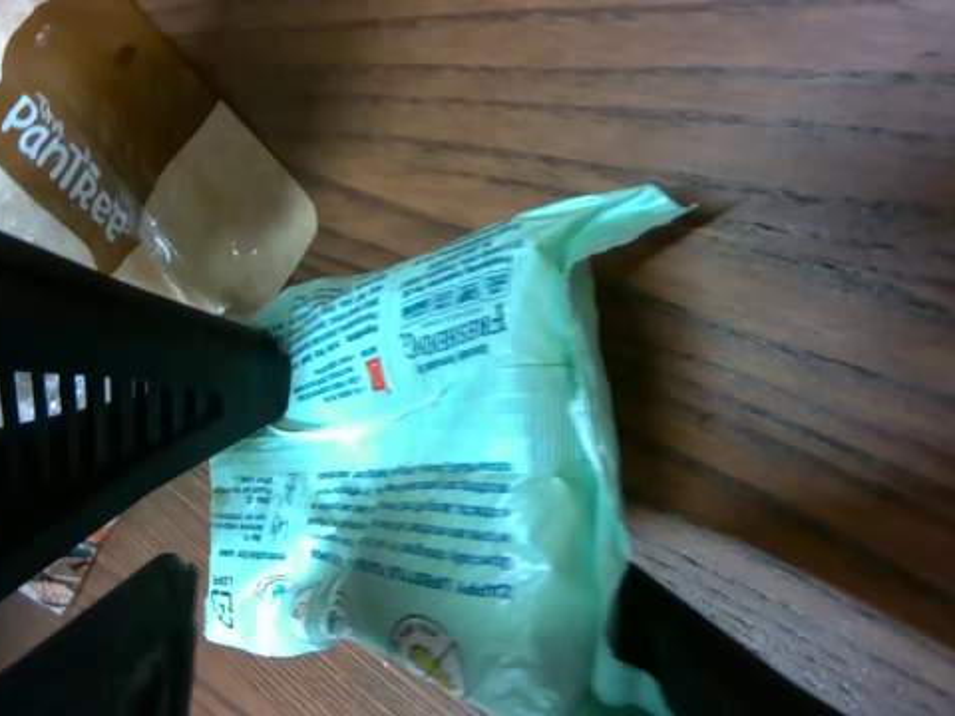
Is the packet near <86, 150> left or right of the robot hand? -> left
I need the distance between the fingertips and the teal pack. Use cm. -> 1.2 centimetres
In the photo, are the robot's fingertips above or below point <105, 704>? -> above
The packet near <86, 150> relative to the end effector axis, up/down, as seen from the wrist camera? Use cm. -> up: 4.9 centimetres
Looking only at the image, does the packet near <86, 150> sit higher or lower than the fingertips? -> higher
